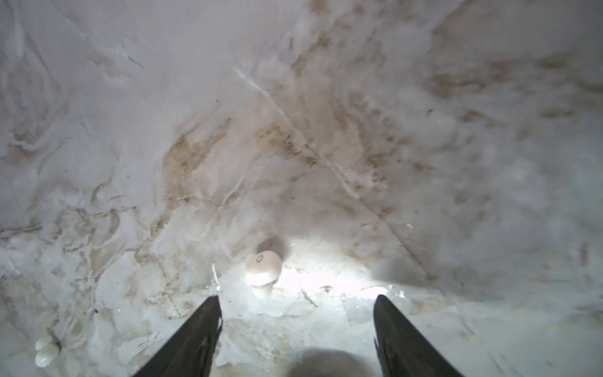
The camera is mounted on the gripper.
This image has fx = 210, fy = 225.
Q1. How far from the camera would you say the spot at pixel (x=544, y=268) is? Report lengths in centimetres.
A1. 8.7 centimetres

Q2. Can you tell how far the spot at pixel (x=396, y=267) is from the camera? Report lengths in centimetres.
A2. 10.4 centimetres

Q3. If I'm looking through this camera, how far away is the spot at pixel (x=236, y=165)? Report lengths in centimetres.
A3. 11.9 centimetres

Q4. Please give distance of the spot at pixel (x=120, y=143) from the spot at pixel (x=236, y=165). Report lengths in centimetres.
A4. 8.9 centimetres

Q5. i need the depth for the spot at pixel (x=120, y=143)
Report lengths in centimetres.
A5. 14.2 centimetres

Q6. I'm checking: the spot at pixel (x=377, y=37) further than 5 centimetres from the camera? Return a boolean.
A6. True

